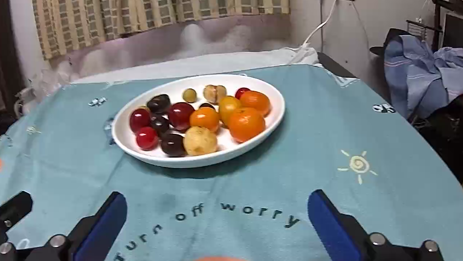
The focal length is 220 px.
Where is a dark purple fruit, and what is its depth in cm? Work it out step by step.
Position in the image: (172, 142)
Opposite edges: (160, 145), (183, 145)
Apparent size = 183 - 160 = 23 px
True size: about 2.8 cm
Depth = focal length * true size / apparent size = 220 * 2.8 / 23 = 26.8 cm
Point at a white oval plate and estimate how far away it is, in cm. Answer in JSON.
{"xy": [164, 160], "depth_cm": 22.3}
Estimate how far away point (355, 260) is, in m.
0.058
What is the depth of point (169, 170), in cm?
25.6
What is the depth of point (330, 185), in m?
0.188
